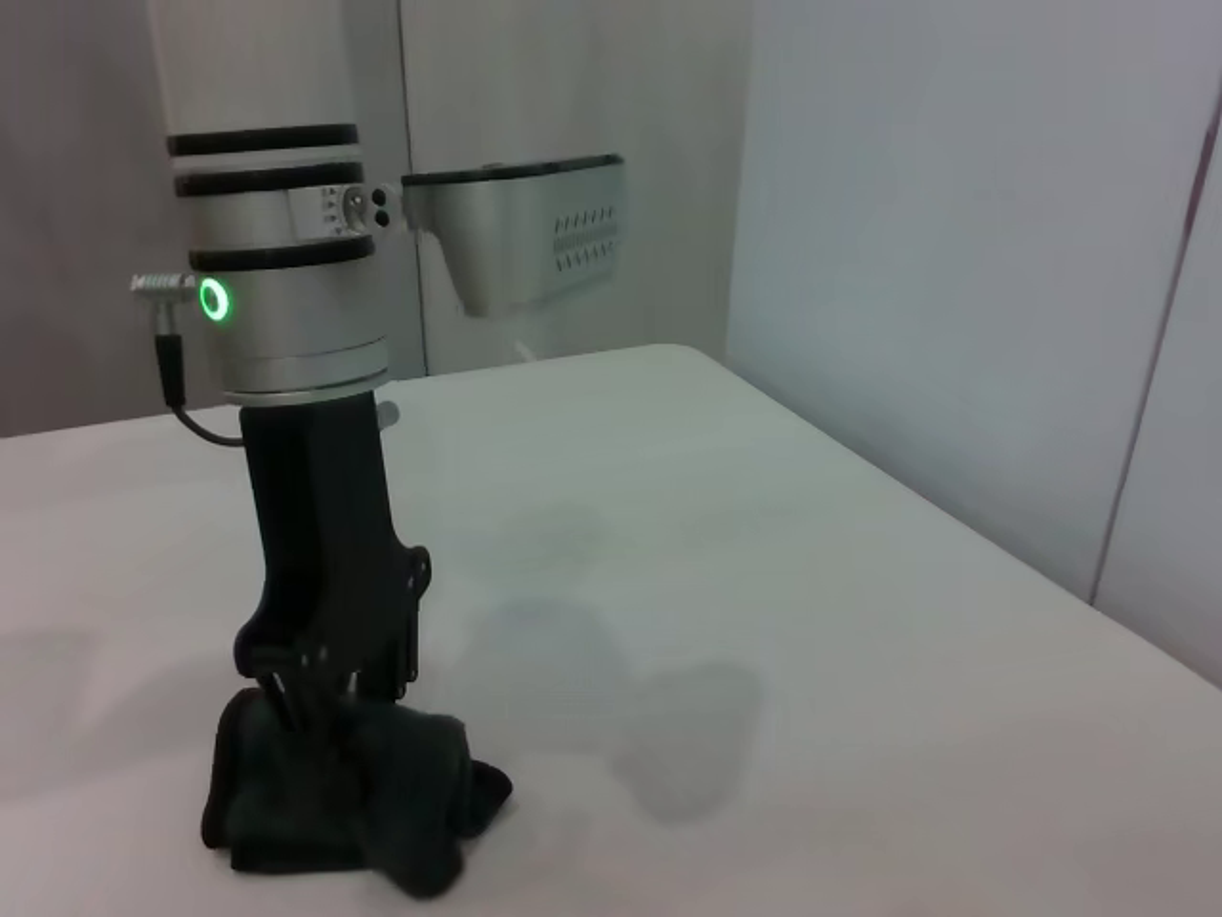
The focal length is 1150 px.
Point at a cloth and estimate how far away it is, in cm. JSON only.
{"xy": [388, 797], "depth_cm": 40.3}
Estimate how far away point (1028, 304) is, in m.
0.62
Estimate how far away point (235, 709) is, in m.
0.44
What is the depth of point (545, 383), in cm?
79.9
